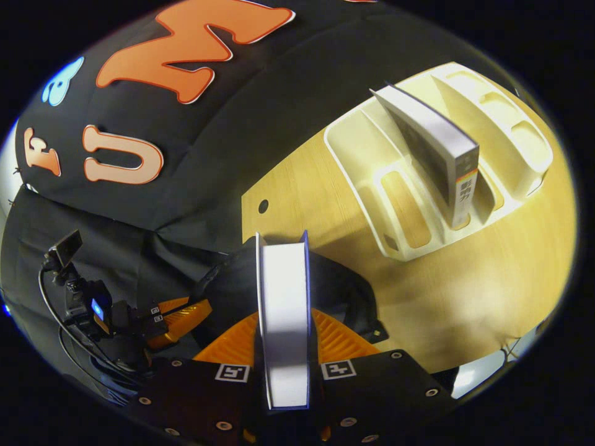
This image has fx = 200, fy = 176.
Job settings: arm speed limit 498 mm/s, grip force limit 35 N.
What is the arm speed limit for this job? 498 mm/s
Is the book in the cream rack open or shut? It is shut.
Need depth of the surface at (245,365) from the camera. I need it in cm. 6.4 cm
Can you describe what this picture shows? A wide-angle view from a gripper with orange fingers shows a book held in front, a light wooden table with a cream rack holding another book, and black fabric with colourful letters on it.
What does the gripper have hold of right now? It is holding a book with white page edges facing the camera.
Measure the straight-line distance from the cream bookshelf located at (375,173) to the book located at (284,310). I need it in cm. 39.1 cm
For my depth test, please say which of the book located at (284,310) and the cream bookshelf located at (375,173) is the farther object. the cream bookshelf
